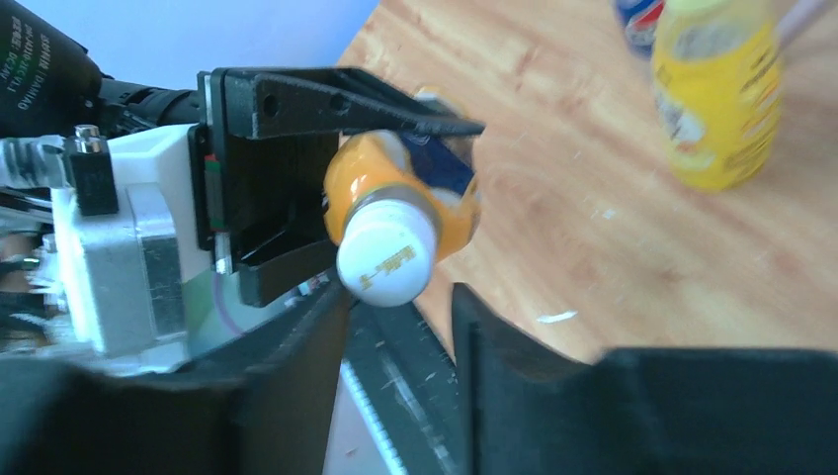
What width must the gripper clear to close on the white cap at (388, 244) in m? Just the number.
0.028
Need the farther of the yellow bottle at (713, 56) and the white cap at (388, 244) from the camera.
yellow bottle
